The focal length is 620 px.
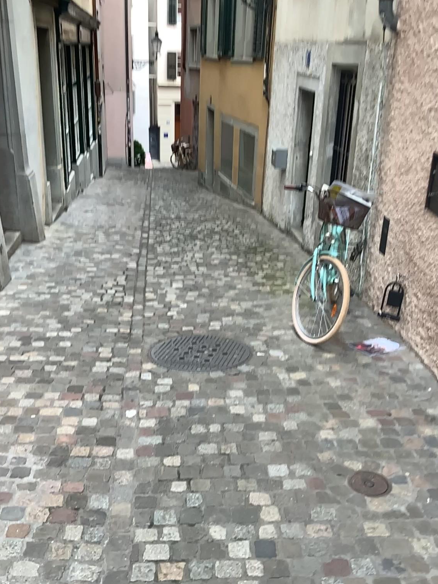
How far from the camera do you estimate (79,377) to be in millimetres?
3707

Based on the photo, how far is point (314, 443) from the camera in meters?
3.06

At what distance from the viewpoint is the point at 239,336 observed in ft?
14.6

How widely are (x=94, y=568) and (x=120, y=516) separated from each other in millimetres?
307

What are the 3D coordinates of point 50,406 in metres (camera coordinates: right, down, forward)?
(-0.91, 0.62, 3.33)

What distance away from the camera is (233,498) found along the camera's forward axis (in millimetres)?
2622

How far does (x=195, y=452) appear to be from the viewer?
298 centimetres

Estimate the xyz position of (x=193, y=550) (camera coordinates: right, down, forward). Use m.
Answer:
(-0.10, 0.97, 2.31)

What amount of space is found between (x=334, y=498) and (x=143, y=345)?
6.50ft

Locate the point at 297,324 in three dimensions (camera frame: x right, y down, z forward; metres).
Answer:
(0.56, 0.24, 4.46)

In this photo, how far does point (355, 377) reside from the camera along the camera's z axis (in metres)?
3.78

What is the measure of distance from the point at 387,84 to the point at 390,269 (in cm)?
149

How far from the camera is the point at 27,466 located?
2756mm

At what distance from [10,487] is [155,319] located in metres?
2.24

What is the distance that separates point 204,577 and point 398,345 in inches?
99.6

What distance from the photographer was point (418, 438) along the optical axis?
310 cm

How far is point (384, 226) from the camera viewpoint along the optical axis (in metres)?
4.81
